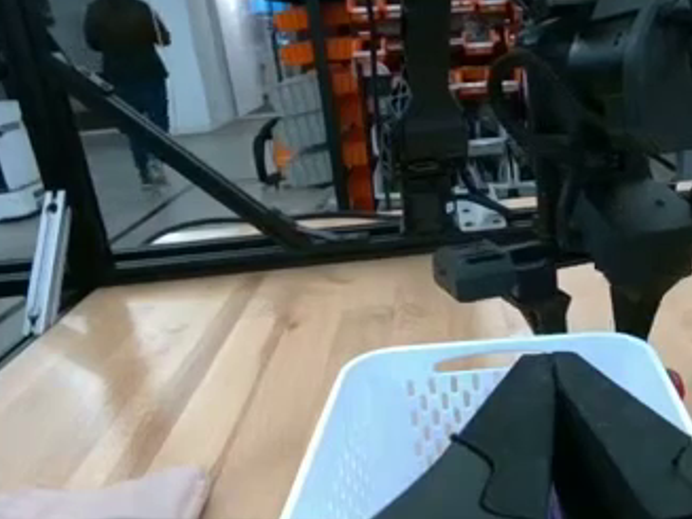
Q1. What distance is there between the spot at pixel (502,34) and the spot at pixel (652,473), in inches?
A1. Approx. 90.6 in

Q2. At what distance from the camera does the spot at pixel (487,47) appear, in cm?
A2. Approx. 219.8 cm

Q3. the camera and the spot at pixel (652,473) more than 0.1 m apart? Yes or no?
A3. No

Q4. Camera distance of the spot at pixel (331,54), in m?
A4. Approx. 2.644 m

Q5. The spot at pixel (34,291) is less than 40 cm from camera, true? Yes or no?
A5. No

